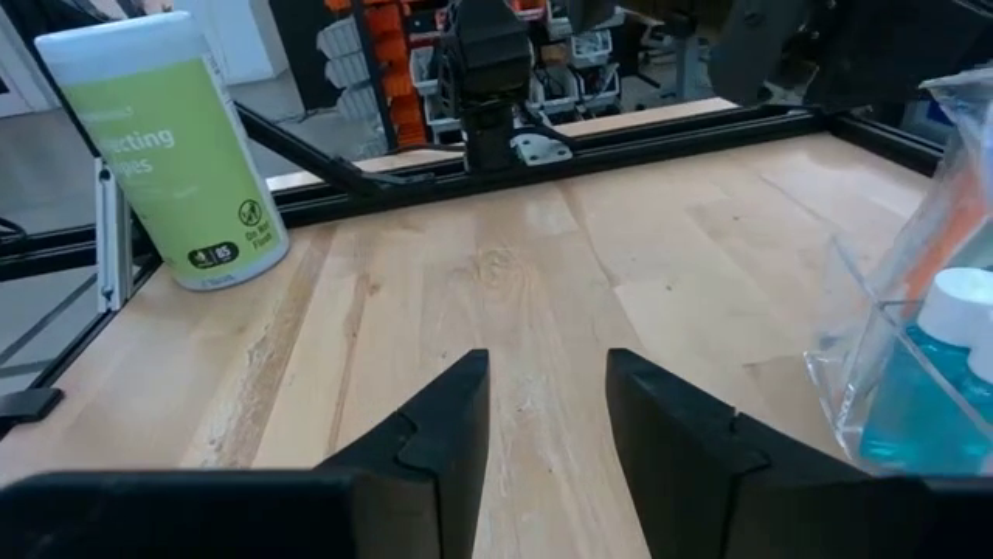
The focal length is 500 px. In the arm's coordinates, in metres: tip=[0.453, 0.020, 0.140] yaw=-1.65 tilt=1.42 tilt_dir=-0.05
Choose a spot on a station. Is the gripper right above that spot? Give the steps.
Station: at (931, 357)
Going straight down, the gripper lands: below the picture
Error right in the picture ≈ 0.133 m
Error up in the picture ≈ 0.054 m
Picture right, in the arm's axes = (cos(yaw), sin(yaw)) = (cos(-1.65), sin(-1.65)) = (-0.079, -0.997)
Picture up, in the arm's axes = (-sin(yaw), cos(yaw)) = (0.997, -0.079)
Move = error right × picture right + error up × picture up = 0.133 × (-0.079, -0.997) + 0.054 × (0.997, -0.079) = (0.043, -0.137) m
Target = tip + move = (0.453, 0.020) + (0.043, -0.137) = (0.496, -0.117) m
Distance to move = √(0.043² + (-0.137)²) = 0.144 m
Lined up (within 0.02 m)? 0.144 ≥ 0.02, so no
